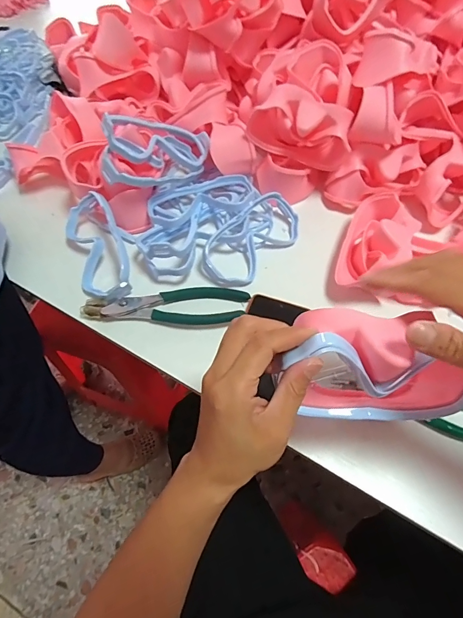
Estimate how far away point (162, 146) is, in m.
0.462
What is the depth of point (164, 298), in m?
0.445
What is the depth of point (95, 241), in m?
0.445
